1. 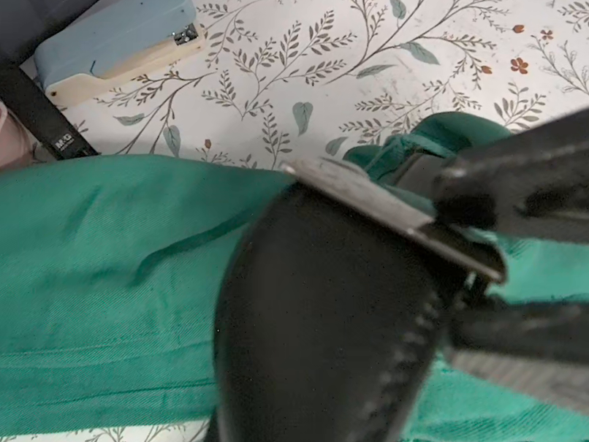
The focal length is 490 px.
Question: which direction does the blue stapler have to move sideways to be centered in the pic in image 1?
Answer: right

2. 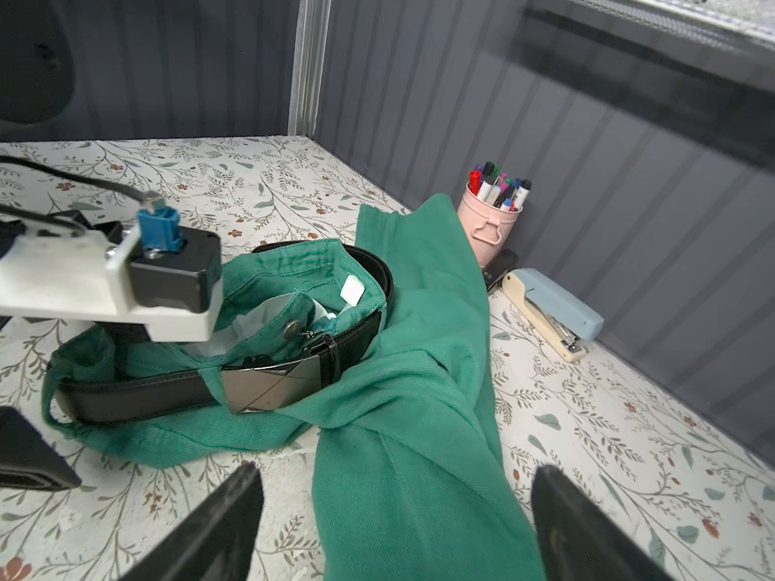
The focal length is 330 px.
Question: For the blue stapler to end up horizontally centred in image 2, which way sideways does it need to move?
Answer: left

